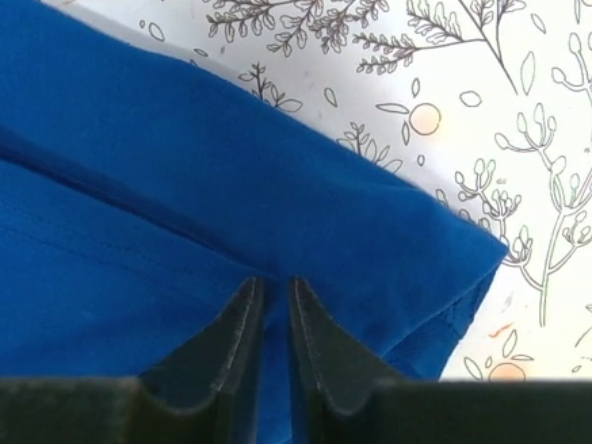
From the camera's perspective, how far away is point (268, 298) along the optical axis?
0.15 meters

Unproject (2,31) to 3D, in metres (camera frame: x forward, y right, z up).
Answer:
(0.131, -0.075, 0.048)

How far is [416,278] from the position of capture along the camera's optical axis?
0.487 feet

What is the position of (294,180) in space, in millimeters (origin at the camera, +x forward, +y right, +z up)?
(146, 0, 11)

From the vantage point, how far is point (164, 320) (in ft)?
0.50

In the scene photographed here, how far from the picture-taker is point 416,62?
0.15 metres

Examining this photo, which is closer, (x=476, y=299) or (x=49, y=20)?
(x=49, y=20)

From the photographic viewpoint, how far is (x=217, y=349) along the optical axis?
0.300 feet

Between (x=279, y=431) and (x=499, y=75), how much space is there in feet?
0.40

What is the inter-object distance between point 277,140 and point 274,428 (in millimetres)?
87

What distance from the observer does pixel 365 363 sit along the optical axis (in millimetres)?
87

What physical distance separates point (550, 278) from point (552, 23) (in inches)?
3.03

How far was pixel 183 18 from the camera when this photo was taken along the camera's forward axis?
0.457 ft

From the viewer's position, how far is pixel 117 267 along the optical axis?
0.15 meters

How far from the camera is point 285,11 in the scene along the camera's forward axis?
14.1cm

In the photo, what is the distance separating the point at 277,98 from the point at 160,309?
0.07 meters

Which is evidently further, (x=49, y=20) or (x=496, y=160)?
(x=496, y=160)

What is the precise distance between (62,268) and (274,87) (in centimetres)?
7.7

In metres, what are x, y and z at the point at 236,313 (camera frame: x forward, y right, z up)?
(0.113, -0.013, -0.019)

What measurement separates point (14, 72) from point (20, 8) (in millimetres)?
16
